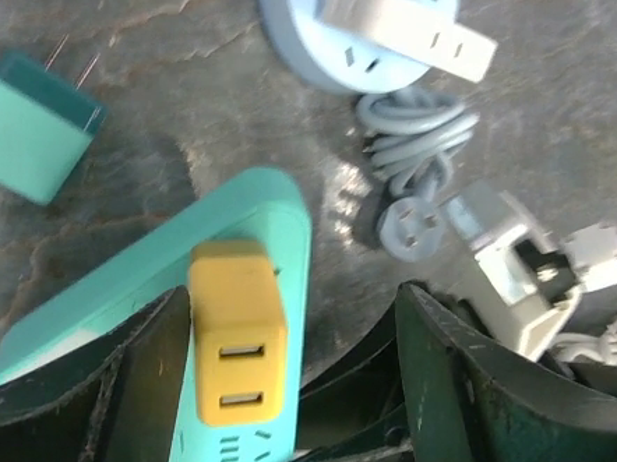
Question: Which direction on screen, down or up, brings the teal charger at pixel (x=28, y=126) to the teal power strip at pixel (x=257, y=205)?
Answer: down

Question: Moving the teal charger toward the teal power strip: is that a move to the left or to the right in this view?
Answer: right

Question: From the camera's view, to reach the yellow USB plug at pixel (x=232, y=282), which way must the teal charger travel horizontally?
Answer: right

